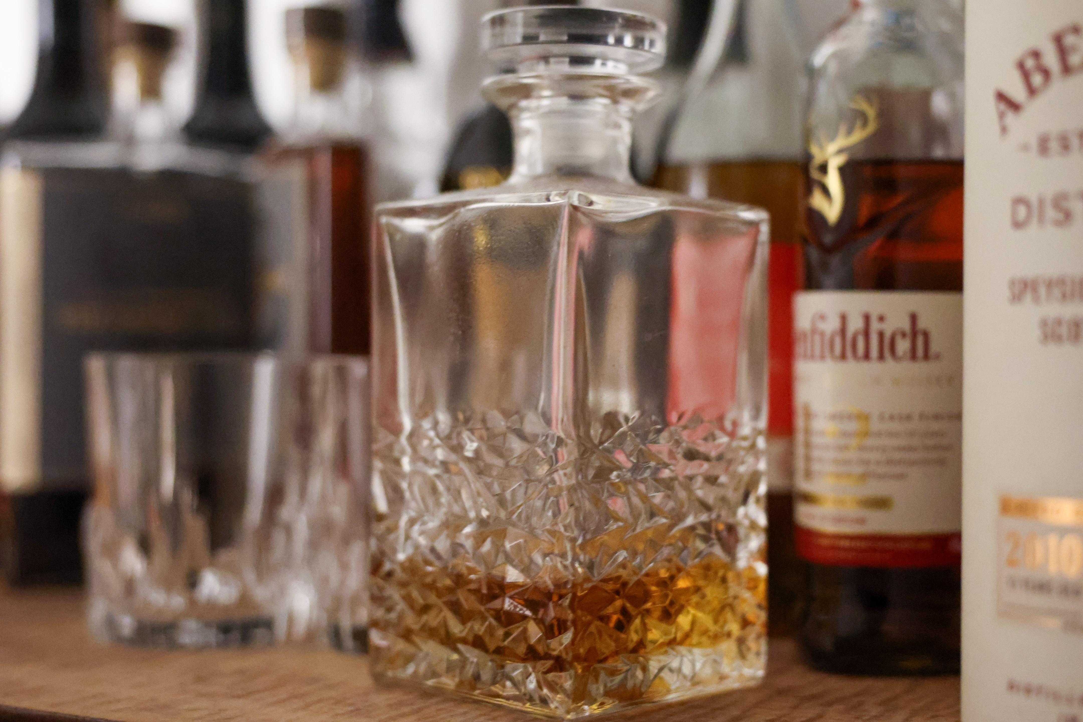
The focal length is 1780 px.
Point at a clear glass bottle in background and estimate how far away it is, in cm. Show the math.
Pixel: (329, 182)
Endpoints: (316, 7), (342, 351)
Apparent size = √((342 - 316)² + (351 - 7)²) = 345 px
Real size ≈ 12.7 cm
Depth = focal length × real size / apparent size = 1780 × 12.7 / 345 = 65.5 cm
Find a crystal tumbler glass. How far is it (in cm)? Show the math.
Pixel: (226, 499)
Endpoints: (211, 646), (239, 354)
Apparent size = √((239 - 211)² + (646 - 354)²) = 293 px
Real size ≈ 9.4 cm
Depth = focal length × real size / apparent size = 1780 × 9.4 / 293 = 57.1 cm
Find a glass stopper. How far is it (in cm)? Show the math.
Pixel: (573, 40)
Endpoints: (482, 36), (664, 42)
Apparent size = √((664 - 482)² + (42 - 36)²) = 182 px
Real size ≈ 5.1 cm
Depth = focal length × real size / apparent size = 1780 × 5.1 / 182 = 49.9 cm
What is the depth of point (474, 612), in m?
0.490
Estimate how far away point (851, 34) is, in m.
0.540
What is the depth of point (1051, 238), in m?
0.439
